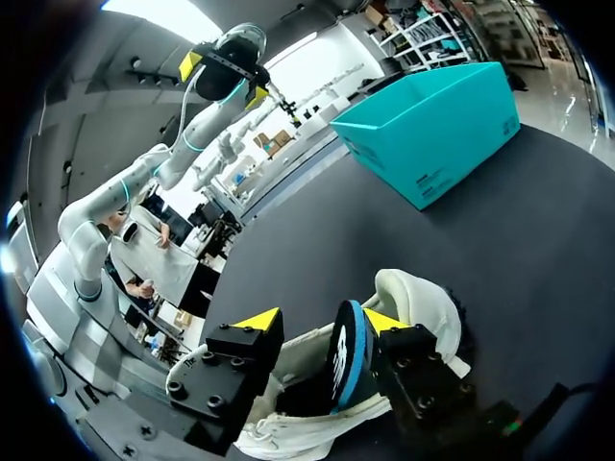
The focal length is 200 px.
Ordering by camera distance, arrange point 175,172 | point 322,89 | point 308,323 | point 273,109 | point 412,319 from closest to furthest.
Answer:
point 412,319, point 308,323, point 175,172, point 273,109, point 322,89

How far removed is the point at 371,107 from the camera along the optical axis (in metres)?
0.480

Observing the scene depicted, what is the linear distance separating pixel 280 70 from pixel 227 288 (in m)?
4.772

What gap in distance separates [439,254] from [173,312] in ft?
15.126

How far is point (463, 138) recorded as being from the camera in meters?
0.214

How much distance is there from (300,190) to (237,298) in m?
0.436

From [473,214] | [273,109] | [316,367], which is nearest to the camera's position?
[316,367]

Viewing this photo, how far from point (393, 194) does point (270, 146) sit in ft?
14.078

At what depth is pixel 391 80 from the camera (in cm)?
227.9

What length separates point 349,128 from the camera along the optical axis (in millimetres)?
332

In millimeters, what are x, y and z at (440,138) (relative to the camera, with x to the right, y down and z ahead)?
(157, -130, 213)

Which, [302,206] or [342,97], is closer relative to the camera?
[302,206]

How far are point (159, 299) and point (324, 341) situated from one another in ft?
14.661

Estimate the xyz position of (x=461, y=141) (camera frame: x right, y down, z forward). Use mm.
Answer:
(200, -136, 216)

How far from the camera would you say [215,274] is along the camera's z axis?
1.258 meters

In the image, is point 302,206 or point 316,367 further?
point 302,206

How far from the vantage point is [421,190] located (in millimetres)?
255

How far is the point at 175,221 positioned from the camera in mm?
2376

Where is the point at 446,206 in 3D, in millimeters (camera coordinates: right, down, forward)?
(176, -43, 247)

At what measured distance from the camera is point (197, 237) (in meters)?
4.748

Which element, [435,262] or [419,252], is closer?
[435,262]

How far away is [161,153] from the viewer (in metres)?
0.463

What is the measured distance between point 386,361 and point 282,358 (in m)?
0.100
